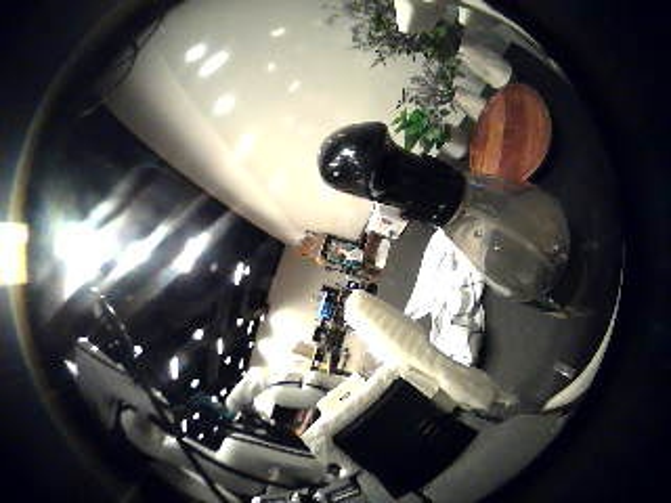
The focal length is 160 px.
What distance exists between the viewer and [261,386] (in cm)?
44.7

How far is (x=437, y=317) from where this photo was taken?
0.31 meters

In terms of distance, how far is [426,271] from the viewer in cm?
43.0

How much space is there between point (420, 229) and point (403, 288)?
0.26 meters

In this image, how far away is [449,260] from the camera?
0.31 metres

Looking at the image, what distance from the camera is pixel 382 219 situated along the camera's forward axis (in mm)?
802

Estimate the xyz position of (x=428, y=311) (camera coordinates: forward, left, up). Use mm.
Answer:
(372, -253, -166)

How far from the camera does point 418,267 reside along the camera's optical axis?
0.54 meters

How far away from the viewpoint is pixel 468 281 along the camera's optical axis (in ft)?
0.79

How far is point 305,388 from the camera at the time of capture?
432 millimetres

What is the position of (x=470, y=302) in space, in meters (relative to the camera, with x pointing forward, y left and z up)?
(0.219, -0.244, -0.095)

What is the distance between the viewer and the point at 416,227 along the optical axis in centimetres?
67.2

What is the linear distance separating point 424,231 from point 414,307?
299 millimetres

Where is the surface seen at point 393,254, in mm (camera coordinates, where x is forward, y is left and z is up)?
(908, -346, -29)
